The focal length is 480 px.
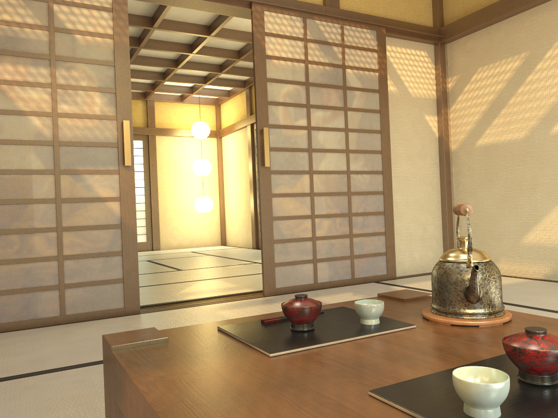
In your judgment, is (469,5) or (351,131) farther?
(469,5)

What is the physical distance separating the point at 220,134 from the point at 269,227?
6.38m

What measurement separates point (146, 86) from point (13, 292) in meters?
6.33

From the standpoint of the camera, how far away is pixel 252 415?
71 centimetres

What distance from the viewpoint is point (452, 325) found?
1.18m

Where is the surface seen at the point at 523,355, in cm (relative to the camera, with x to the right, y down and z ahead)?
(38, 23, 74)

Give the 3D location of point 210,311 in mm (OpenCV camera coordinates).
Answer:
(-456, 676, 3197)

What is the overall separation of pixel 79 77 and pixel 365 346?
2.80 meters

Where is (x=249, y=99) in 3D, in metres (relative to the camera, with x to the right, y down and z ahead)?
(-0.52, -1.95, 8.61)

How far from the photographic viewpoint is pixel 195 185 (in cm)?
973

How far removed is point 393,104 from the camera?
4503 mm

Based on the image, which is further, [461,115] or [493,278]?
[461,115]

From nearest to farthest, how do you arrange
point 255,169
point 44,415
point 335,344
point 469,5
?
point 335,344
point 44,415
point 469,5
point 255,169

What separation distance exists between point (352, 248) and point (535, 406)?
343 cm

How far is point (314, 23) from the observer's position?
3.98 meters

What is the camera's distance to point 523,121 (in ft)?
13.4

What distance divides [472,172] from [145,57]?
4.98 metres

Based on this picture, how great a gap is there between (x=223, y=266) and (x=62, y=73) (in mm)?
3268

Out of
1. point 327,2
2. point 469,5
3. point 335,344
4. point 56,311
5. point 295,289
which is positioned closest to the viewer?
point 335,344

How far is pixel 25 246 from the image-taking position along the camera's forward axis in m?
2.94

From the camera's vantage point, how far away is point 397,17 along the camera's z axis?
4.55 metres

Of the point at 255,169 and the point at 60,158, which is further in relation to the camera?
the point at 255,169

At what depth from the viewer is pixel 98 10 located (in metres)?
3.18
